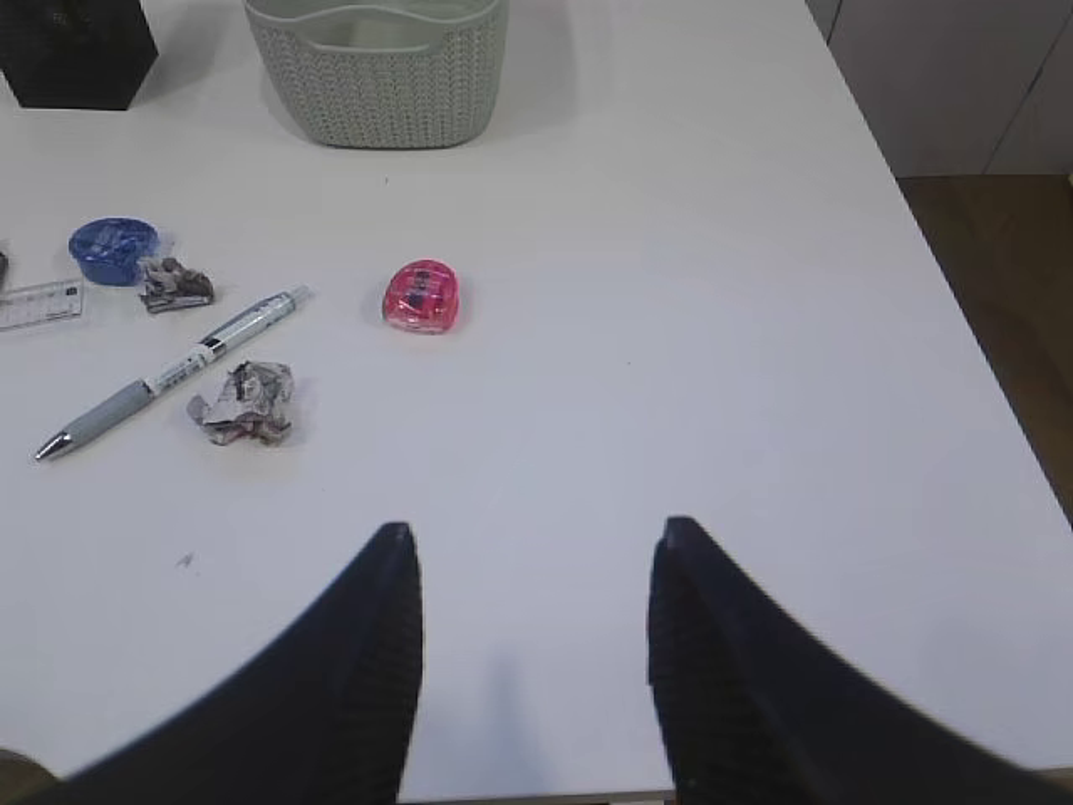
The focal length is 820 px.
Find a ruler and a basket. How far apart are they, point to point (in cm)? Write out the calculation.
Ruler: pixel (27, 306), depth ≈ 43.0 cm
Basket: pixel (399, 74), depth ≈ 47.4 cm
Offset across the image ≈ 23.0 cm
Depth offset = 47.4 − 43.0 = 4.4 cm
Total distance = √(offset across the image² + depth offset²) = √(23.0² + 4.4²) = 23.4 cm
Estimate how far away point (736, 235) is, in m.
0.485
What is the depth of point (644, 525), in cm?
36.6
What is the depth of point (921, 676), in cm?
32.7
